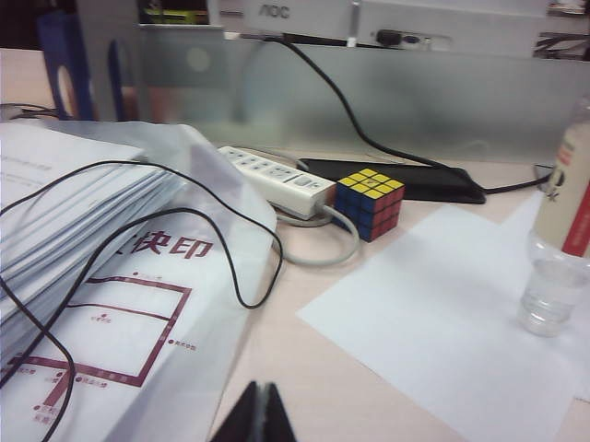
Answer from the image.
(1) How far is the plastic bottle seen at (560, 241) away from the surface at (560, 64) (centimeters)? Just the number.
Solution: 42.3
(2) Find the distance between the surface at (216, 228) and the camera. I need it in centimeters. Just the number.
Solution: 42.9
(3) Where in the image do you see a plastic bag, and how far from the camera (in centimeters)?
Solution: (101, 304), 34.0 cm
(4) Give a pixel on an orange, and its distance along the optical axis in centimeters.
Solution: not in frame
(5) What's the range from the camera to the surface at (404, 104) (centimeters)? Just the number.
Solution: 66.0
